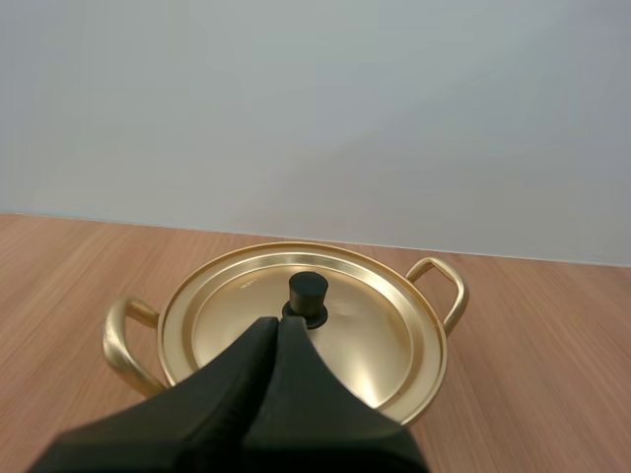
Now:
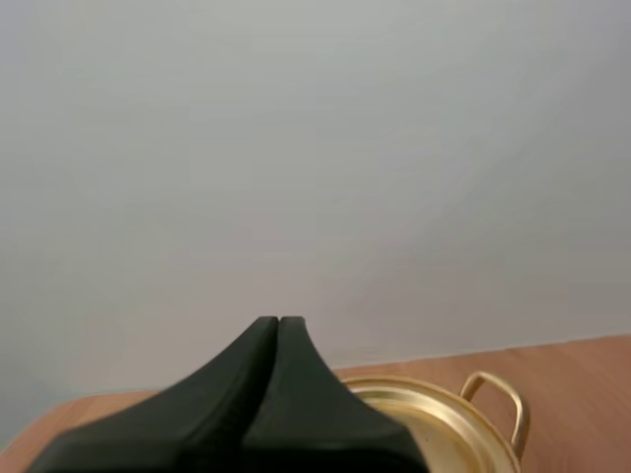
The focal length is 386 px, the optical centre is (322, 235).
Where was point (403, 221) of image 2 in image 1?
[390, 96]
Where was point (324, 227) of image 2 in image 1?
[304, 81]
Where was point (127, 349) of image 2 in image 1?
[59, 172]
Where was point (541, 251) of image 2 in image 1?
[515, 164]
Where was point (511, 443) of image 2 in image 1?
[443, 323]
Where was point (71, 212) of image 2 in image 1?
out of view
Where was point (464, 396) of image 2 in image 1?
[409, 278]
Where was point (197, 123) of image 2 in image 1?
out of view
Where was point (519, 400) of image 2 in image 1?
[462, 287]
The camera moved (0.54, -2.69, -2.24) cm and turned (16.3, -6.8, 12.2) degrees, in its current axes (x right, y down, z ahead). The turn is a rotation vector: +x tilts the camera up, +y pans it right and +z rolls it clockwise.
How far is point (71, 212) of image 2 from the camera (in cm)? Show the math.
In image 1: out of view, so can't triangulate
Estimated depth ≈ 39.6 cm
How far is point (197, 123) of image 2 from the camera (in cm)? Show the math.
In image 1: out of view, so can't triangulate
Estimated depth ≈ 37.2 cm
